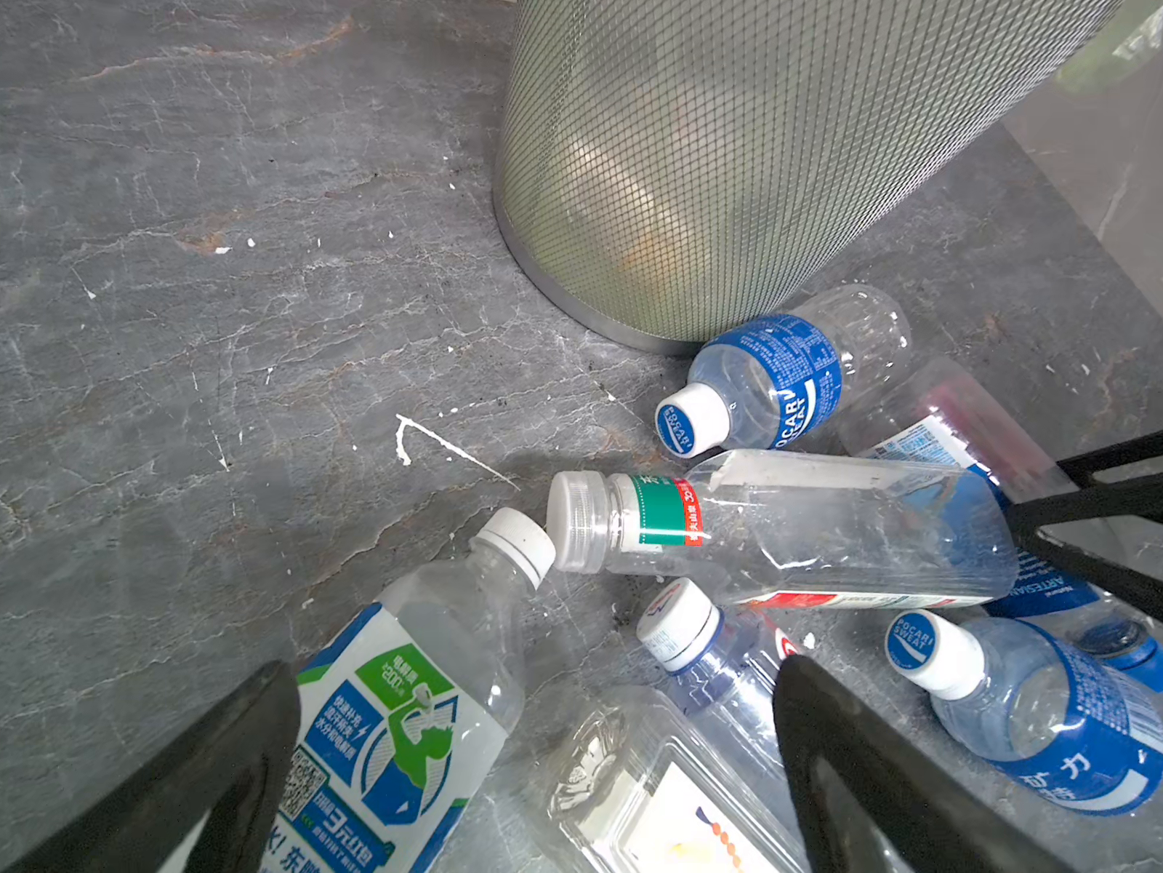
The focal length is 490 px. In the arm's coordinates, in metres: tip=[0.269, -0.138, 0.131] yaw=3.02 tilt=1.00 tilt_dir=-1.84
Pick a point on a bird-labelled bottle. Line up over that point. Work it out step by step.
Bird-labelled bottle: pixel (410, 689)
Where the gripper would land: (487, 702)
Gap right in the picture ≈ -0.023 m
Gap up in the picture ≈ 0.003 m
Picture right, in the arm's axes = (cos(yaw), sin(yaw)) = (cos(3.02), sin(3.02)) = (-0.993, 0.121)
Picture up, in the arm's axes = (-sin(yaw), cos(yaw)) = (-0.121, -0.993)
Move = gap right * picture right + gap up * picture up = -0.023 * (-0.993, 0.121) + 0.003 * (-0.121, -0.993) = (0.022, -0.006) m
Goal = tip + move = (0.269, -0.138) + (0.022, -0.006) = (0.291, -0.144) m
Distance to move = sqrt(0.022^2 + (-0.006)^2) = 0.023 m
Lined up before moving (within 0.02 m)? 0.023 >= 0.02, so no
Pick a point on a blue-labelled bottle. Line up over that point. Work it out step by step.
Blue-labelled bottle: pixel (802, 361)
Where the gripper would land: (487, 702)
Gap right in the picture ≈ 0.149 m
Gap up in the picture ≈ 0.136 m
Picture right, in the arm's axes = (cos(yaw), sin(yaw)) = (cos(3.02), sin(3.02)) = (-0.993, 0.121)
Picture up, in the arm's axes = (-sin(yaw), cos(yaw)) = (-0.121, -0.993)
Move = gap right * picture right + gap up * picture up = 0.149 * (-0.993, 0.121) + 0.136 * (-0.121, -0.993) = (-0.164, -0.117) m
Goal = tip + move = (0.269, -0.138) + (-0.164, -0.117) = (0.105, -0.255) m
Distance to move = sqrt((-0.164)^2 + (-0.117)^2) = 0.201 m
Lined up before moving (within 0.02 m)? 0.201 >= 0.02, so no
